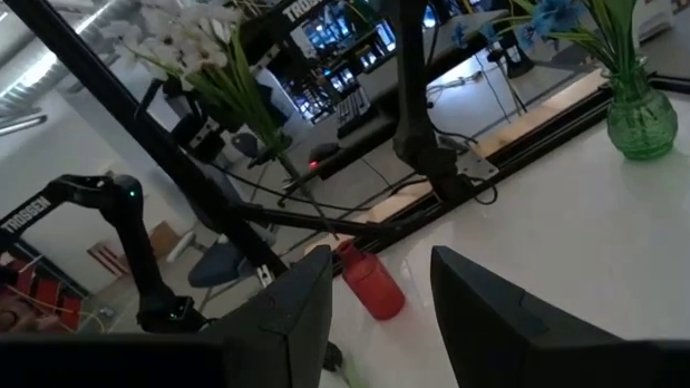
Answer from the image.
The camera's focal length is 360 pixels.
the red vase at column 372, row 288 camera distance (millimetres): 507
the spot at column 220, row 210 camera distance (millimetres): 628
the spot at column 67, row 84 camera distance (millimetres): 4133
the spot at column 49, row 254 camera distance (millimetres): 4290
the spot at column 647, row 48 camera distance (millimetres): 2338
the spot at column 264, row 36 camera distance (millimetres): 451
